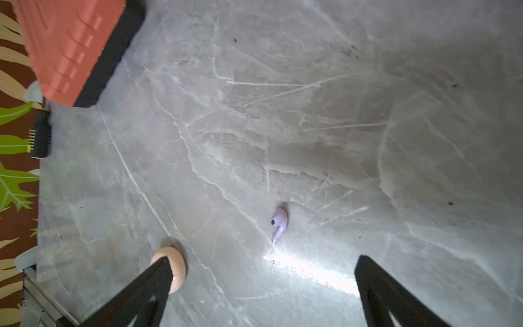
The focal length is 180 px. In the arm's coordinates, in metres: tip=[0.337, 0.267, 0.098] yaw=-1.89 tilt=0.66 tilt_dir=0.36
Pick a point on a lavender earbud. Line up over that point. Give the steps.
Lavender earbud: pixel (280, 220)
Spot straight below the gripper: (300, 225)
Offset right in the image ≈ -0.014 m
Offset up in the image ≈ 0.005 m
Image right, in the arm's axes = (cos(yaw), sin(yaw)) = (cos(-1.89), sin(-1.89)) = (-0.314, -0.949)
Image up, in the arm's axes = (-sin(yaw), cos(yaw)) = (0.949, -0.314)
Move = offset right · image right + offset up · image up = -0.014 · (-0.314, -0.949) + 0.005 · (0.949, -0.314) = (0.009, 0.012) m
New position = tip + move = (0.337, 0.267) + (0.009, 0.012) = (0.346, 0.279) m
Length of the move = √(0.009² + 0.012²) = 0.015 m
Already lined up (within 0.02 m)? 0.015 < 0.02, so yes
